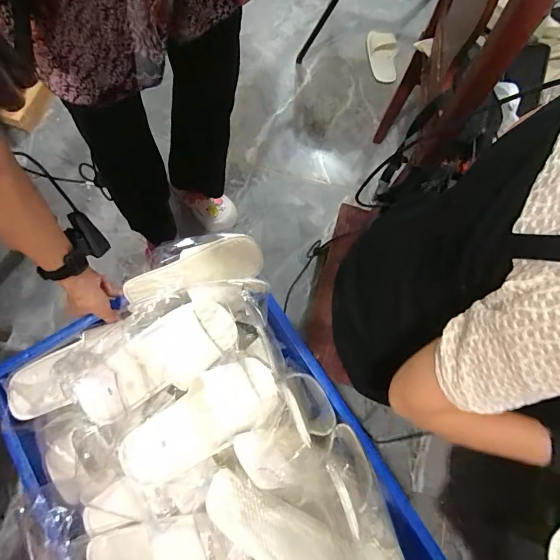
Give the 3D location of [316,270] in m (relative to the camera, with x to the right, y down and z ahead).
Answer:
(0.106, -0.031, 1.158)

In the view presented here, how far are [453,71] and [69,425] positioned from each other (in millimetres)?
884

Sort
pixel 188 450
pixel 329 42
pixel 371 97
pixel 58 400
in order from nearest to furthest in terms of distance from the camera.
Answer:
pixel 188 450 → pixel 58 400 → pixel 371 97 → pixel 329 42

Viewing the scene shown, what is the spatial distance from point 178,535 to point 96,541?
12.9 centimetres

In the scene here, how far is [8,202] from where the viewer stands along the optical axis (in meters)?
0.366

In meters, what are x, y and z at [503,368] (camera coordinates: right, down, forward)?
(0.209, 0.082, 0.378)

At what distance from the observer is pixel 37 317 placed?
3.397 ft

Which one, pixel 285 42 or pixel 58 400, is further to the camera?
pixel 285 42

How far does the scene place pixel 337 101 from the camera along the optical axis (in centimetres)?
136.3

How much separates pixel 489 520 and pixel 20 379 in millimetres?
1179

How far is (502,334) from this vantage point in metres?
0.369

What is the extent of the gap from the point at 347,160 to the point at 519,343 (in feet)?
3.442

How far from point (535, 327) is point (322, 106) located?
120.4cm

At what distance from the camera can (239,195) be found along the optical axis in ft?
3.965

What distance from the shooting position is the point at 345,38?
5.129 feet

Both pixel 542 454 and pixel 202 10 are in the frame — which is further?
pixel 202 10

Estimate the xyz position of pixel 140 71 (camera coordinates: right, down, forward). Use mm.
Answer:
(-218, -325, 574)

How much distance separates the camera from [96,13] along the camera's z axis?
470 mm

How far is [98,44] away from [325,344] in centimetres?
67.9

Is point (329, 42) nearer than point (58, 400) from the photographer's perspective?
No

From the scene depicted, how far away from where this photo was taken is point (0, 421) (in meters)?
0.587

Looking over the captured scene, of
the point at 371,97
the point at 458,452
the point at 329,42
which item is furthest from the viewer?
the point at 329,42

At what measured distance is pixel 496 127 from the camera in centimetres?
81.2
